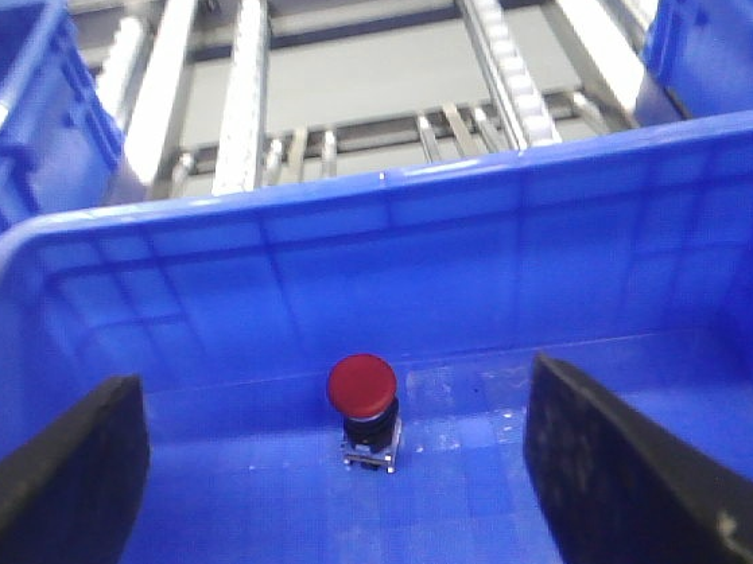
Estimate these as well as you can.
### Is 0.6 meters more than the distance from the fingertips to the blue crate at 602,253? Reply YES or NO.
YES

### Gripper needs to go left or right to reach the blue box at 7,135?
left

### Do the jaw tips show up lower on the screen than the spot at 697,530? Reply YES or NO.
NO

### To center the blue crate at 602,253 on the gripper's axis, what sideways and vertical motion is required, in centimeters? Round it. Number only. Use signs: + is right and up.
[16, -7]

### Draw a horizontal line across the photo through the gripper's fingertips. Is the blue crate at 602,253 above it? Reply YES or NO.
YES

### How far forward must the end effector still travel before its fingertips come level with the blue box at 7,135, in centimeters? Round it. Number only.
37

